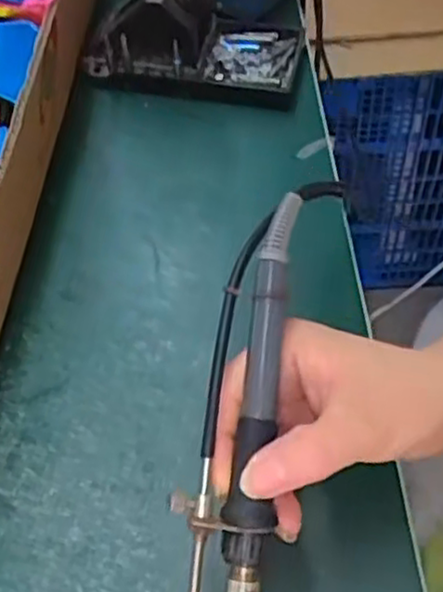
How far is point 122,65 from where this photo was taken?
497 mm

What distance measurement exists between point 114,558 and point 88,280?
0.523 feet

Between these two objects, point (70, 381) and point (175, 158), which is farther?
point (175, 158)

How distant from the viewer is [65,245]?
0.429 m

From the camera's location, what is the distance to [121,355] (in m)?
0.393

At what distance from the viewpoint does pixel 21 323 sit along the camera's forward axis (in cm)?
40.3

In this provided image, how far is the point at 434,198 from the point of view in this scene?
1.044 metres

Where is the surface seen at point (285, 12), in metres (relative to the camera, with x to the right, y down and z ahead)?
(0.056, -0.248, 0.596)

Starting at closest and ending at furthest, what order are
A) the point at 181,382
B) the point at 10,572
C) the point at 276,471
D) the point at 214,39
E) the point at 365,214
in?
the point at 276,471
the point at 10,572
the point at 181,382
the point at 214,39
the point at 365,214

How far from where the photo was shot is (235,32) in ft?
1.704

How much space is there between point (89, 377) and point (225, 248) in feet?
0.389

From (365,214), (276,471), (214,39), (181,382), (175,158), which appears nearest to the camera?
(276,471)

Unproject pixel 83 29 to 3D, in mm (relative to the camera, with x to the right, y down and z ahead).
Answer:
(-109, -209, 529)

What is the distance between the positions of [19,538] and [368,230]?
0.908 meters

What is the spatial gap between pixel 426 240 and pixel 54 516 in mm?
970

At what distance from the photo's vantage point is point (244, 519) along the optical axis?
0.270m

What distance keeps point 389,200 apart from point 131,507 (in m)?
0.797

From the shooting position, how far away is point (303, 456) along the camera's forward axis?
26.4 centimetres

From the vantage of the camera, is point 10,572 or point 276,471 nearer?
point 276,471

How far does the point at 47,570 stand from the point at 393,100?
0.774 metres

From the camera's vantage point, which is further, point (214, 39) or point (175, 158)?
point (214, 39)

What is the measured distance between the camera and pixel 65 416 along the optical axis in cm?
37.3

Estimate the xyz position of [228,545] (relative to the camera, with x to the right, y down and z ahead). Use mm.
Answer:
(2, 94, 271)
